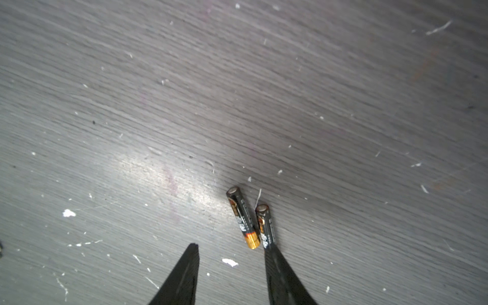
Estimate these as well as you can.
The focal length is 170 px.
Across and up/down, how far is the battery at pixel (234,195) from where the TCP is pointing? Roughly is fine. right 2 millimetres / up 13 millimetres
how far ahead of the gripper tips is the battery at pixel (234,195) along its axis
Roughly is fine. 29 millimetres
